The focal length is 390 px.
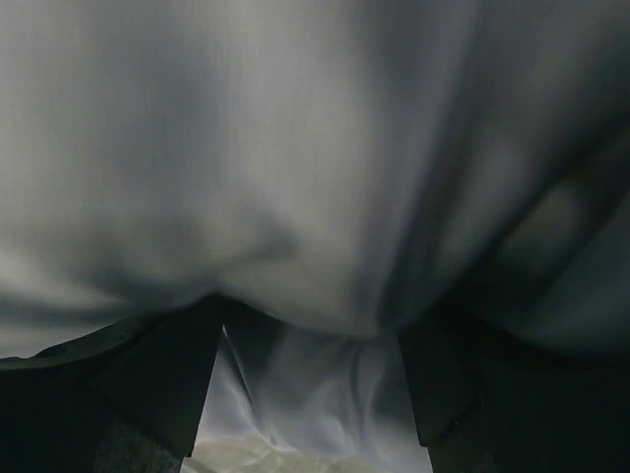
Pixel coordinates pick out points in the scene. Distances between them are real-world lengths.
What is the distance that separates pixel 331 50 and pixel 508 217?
2.12 inches

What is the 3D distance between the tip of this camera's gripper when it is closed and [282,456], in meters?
0.223

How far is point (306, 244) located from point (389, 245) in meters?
0.021

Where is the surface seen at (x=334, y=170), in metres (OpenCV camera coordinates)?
(0.002, -0.014, 0.086)

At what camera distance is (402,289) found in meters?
0.103

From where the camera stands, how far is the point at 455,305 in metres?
0.105

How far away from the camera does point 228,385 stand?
13.5 cm

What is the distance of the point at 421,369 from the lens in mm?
104

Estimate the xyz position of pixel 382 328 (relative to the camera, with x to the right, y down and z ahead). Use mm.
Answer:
(17, 27, 112)

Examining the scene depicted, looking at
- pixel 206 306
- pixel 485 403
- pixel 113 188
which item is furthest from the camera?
pixel 206 306

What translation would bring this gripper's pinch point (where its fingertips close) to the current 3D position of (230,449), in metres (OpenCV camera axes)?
(-0.068, 0.153, 0.156)

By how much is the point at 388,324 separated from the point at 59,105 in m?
0.099

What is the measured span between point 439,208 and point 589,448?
0.177 ft

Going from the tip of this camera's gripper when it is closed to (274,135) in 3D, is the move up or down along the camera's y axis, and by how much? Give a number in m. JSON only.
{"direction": "up", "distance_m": 0.040}

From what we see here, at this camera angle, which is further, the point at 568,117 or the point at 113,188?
the point at 113,188

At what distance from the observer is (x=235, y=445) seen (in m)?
0.303

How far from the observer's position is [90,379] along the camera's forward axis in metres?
0.064

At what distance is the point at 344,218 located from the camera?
9.2 cm

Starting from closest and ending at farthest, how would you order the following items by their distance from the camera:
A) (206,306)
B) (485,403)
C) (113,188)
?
(485,403) → (113,188) → (206,306)

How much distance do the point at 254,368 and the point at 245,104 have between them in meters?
0.086

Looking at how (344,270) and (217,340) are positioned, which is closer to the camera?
(344,270)

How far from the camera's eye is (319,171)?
87 mm

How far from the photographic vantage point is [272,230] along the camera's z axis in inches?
3.80

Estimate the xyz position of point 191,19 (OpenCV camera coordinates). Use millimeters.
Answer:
(-26, -43, 77)

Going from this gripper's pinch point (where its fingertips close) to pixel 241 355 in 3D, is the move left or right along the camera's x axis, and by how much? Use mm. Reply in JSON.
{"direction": "left", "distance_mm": 22}

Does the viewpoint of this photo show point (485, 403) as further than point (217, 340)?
No

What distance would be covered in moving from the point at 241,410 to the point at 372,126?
0.112 m
